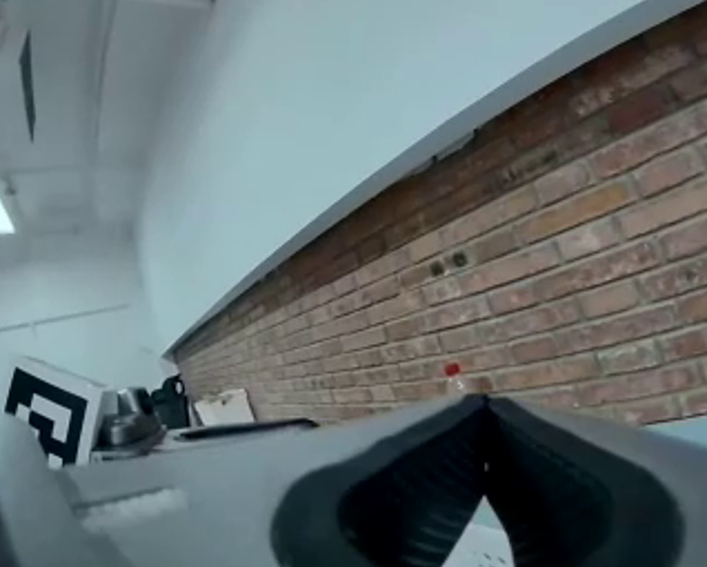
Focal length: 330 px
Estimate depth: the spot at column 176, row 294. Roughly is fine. The range from the camera to the spot at column 176, row 294 is 254 cm.
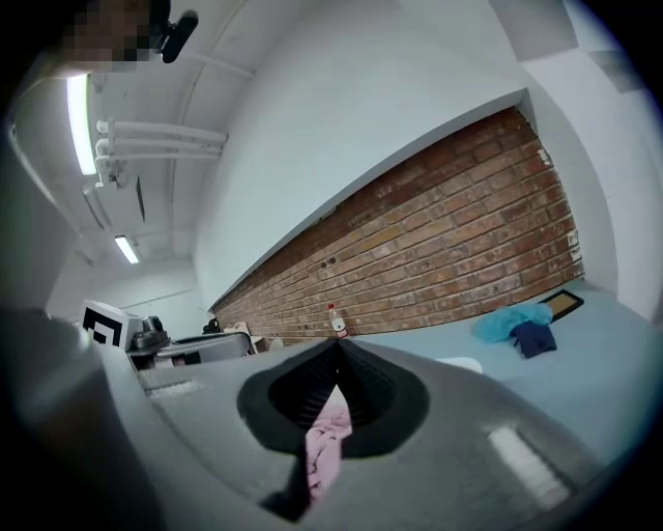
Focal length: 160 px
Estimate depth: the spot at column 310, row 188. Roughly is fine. The range from the camera to the spot at column 310, row 188 is 67 cm.
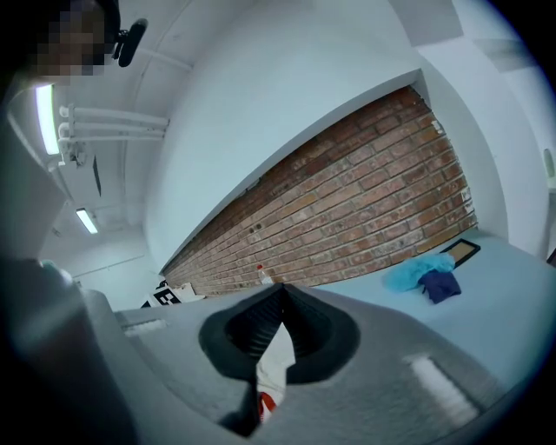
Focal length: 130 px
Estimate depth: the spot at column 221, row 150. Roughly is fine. The range from the camera to the spot at column 221, row 150 is 66 cm.
